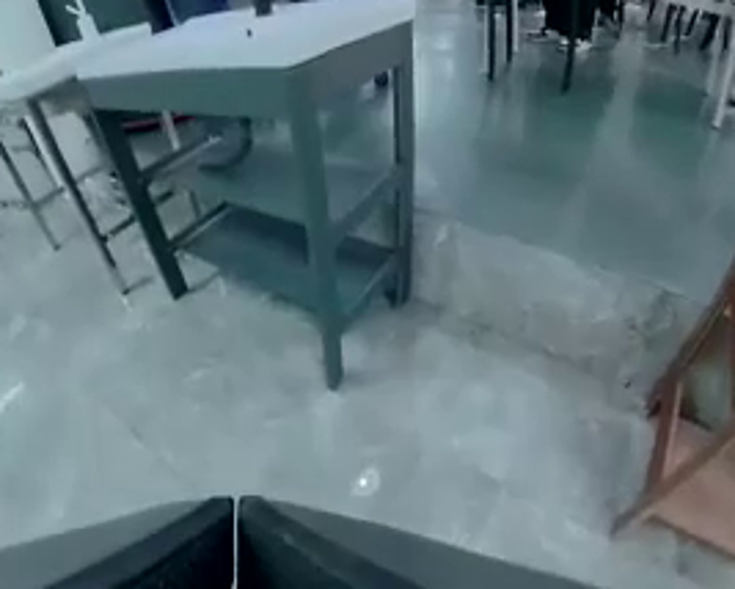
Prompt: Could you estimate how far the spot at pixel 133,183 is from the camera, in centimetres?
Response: About 98 cm

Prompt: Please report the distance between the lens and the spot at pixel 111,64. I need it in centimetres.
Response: About 77 cm

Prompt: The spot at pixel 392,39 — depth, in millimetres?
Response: About 706 mm

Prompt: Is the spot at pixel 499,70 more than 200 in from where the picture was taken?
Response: No

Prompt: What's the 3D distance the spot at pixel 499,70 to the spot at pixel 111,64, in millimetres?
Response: About 1719 mm

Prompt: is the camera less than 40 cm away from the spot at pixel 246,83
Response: No

